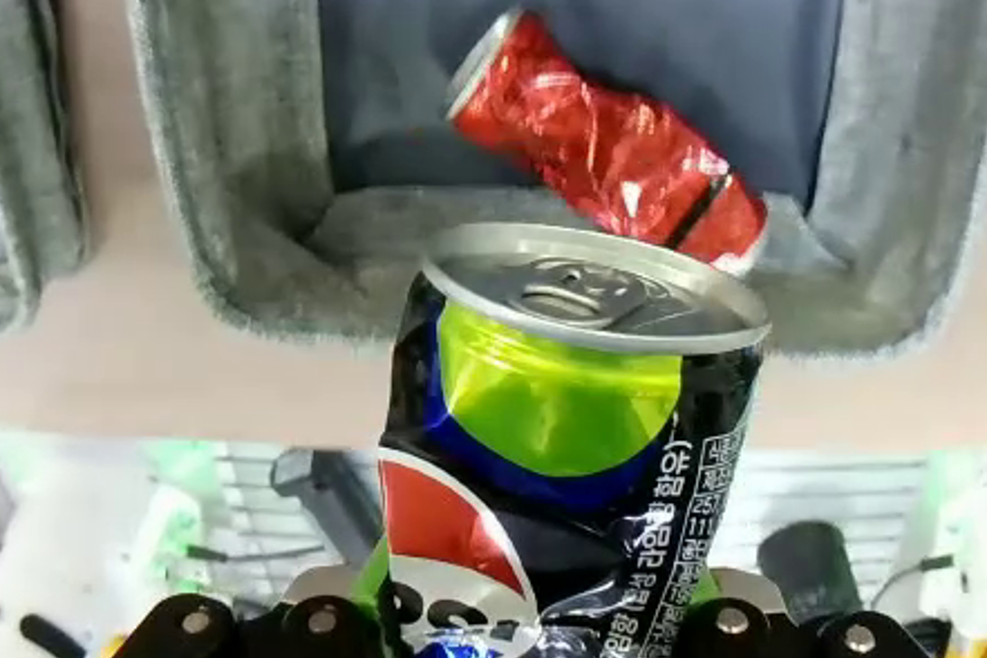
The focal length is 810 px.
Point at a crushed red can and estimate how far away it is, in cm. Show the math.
Location: (616, 151)
Edges: (470, 55), (757, 251)
Span in the image = sqrt((757 - 470)**2 + (251 - 55)**2) = 348 px
Real span ~ 13.7 cm
Distance from the camera = focal length * real span / span in the image = 810 * 13.7 / 348 = 31.9 cm
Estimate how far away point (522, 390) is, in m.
0.117
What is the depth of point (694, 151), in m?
0.294
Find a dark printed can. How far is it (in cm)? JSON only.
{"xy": [571, 383], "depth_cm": 11.5}
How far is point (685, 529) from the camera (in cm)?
12.2
